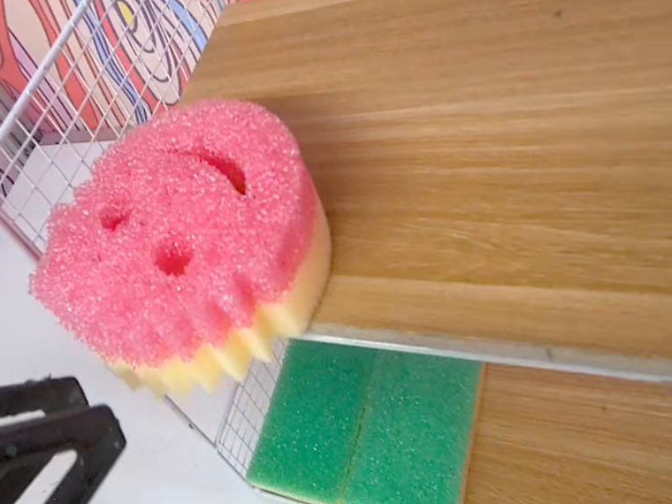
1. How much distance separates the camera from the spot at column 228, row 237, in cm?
19.3 centimeters
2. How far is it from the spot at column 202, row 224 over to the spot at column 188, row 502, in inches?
12.5 inches
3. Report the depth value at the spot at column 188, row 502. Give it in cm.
44.3 centimeters
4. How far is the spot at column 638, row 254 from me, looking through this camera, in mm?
192 millimeters
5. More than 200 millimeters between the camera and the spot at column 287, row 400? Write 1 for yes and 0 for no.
1
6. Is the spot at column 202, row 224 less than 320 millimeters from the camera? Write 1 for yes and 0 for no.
1
